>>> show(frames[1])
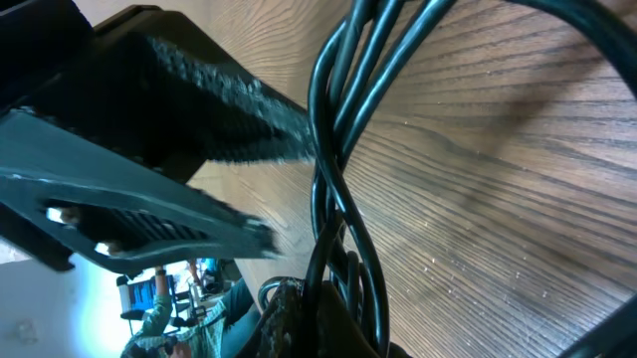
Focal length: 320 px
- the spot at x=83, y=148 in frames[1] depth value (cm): 8.5
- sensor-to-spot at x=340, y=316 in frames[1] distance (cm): 7.0
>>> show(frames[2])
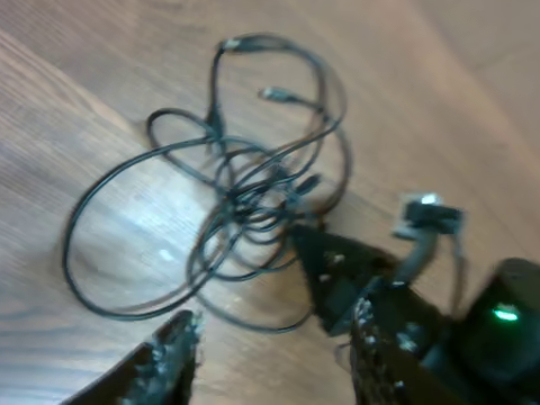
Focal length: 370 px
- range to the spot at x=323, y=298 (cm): 29.7
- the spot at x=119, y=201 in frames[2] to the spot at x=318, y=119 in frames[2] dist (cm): 22.4
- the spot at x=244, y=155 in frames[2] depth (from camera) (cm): 36.2
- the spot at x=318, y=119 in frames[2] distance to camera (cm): 40.5
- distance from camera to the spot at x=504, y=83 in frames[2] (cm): 53.3
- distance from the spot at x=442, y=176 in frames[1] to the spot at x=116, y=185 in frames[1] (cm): 16.1
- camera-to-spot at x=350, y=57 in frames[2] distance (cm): 43.2
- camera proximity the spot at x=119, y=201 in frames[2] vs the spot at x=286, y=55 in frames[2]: spot at x=119, y=201 in frames[2]
